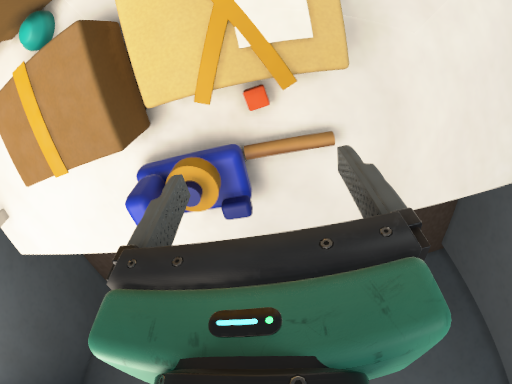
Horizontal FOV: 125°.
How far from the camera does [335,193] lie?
1.781 feet

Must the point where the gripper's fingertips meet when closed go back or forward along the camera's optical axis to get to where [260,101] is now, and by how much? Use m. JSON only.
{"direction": "forward", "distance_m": 0.238}

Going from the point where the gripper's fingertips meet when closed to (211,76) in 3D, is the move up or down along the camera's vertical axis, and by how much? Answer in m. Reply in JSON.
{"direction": "up", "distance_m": 0.127}

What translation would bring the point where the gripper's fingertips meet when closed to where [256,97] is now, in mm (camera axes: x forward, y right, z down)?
(234, -2, -155)

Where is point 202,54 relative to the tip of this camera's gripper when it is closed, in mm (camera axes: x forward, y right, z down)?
(81, -67, -151)

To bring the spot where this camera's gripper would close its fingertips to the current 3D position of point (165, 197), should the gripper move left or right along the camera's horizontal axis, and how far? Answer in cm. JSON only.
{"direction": "left", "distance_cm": 6.0}

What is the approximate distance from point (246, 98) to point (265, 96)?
0.034 m

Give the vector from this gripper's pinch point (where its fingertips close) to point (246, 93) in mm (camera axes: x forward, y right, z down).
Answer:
(229, -20, -161)

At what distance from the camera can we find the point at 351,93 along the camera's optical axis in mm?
408

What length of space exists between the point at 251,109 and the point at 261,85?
48 mm

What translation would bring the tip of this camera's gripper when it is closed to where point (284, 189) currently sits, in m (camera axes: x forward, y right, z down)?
(0.373, 0.063, 0.009)

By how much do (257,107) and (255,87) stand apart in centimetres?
3.7

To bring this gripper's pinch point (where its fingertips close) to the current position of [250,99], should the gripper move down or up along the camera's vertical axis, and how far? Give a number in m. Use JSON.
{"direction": "up", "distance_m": 0.152}

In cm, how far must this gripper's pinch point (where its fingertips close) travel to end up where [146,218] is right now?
8.2

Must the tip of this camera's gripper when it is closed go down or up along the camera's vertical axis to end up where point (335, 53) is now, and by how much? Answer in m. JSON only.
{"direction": "up", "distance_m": 0.156}

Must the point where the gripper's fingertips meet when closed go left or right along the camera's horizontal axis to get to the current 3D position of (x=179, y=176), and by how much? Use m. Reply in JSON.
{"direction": "left", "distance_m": 0.057}

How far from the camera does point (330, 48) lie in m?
0.240

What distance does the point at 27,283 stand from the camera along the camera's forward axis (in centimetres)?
116.4

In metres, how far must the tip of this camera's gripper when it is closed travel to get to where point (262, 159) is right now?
0.336

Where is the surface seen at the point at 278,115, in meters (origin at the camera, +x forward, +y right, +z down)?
(0.440, 0.044, -0.149)
